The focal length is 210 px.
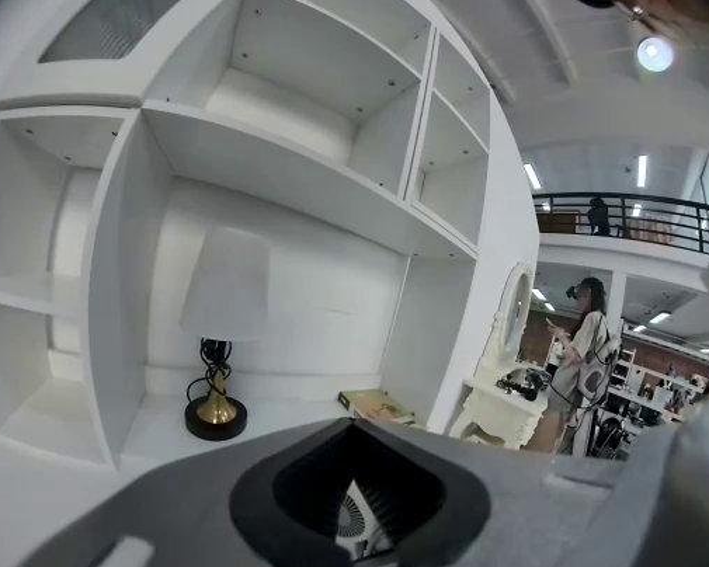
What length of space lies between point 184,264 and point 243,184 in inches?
8.32

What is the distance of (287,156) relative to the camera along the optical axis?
0.270 metres

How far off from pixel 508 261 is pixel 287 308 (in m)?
1.393

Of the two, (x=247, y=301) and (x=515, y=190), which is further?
(x=515, y=190)

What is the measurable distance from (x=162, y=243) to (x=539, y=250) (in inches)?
165.88

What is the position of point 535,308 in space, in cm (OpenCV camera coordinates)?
(443.5, 46.4, 426.2)

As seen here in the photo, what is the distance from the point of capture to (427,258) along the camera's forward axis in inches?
25.23

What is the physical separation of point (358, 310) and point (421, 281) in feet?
0.707

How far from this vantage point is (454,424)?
1052mm

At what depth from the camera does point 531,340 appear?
13.634ft

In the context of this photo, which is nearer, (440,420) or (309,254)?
(309,254)

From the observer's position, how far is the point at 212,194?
0.403 metres

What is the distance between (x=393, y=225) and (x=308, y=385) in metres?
0.475

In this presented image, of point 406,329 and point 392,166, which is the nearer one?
point 392,166

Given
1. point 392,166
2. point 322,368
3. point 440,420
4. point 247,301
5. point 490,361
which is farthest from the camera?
point 490,361

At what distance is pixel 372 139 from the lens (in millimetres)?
474

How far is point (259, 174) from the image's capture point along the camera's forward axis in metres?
0.339

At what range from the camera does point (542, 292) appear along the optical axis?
4.110 m

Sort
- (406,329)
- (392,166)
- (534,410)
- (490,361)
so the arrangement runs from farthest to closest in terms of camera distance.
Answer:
1. (490,361)
2. (534,410)
3. (406,329)
4. (392,166)

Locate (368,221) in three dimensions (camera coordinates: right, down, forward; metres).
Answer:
(0.031, -0.140, 0.468)

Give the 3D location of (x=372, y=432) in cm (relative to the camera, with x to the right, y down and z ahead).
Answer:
(0.9, 6.7, 8.1)

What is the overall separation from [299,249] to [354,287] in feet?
0.632

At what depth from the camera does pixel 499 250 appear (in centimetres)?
110.8
